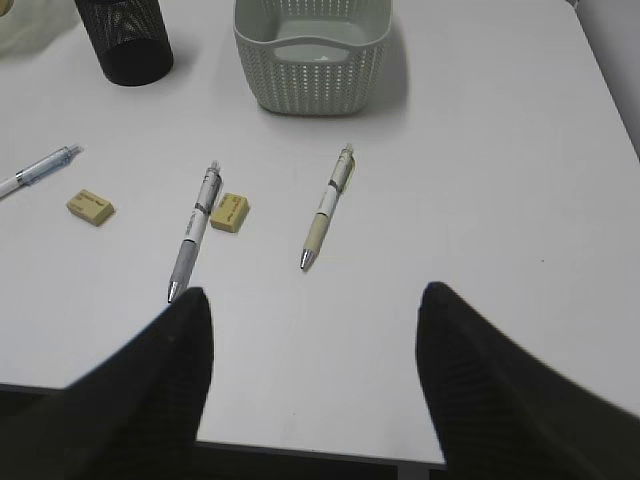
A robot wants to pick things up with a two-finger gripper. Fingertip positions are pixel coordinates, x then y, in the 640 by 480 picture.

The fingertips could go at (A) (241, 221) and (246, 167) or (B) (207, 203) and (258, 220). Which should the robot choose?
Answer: B

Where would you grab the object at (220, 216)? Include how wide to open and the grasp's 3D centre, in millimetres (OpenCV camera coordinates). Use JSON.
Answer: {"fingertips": [[207, 207], [254, 223]], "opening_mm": 45, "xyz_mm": [-78, -5, 420]}

